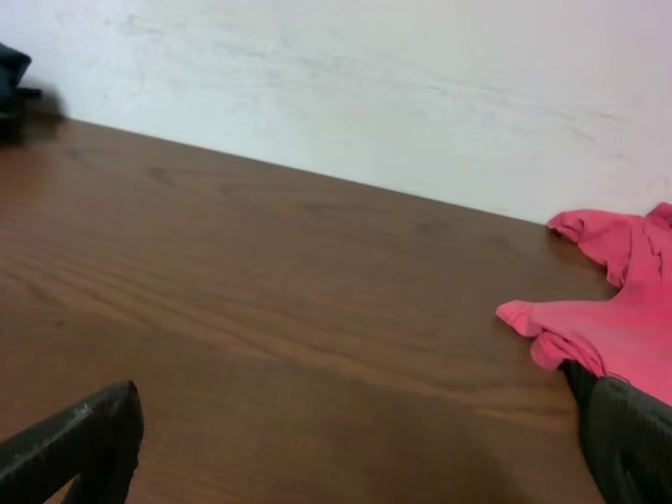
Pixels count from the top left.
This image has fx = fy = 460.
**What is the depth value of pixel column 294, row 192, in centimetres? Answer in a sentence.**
Pixel column 294, row 192 has a depth from the camera of 57.0 centimetres.

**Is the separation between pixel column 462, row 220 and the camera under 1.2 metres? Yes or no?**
Yes.

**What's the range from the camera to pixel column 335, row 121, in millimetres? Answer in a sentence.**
The z-distance from the camera to pixel column 335, row 121 is 589 millimetres.

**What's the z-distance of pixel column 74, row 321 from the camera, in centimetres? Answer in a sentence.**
Pixel column 74, row 321 appears at a camera distance of 33.5 centimetres.

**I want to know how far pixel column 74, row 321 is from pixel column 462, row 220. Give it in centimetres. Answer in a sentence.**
From pixel column 74, row 321 to pixel column 462, row 220 it is 42.9 centimetres.

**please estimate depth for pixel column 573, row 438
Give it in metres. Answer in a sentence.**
The distance between the lens and pixel column 573, row 438 is 0.299 metres.

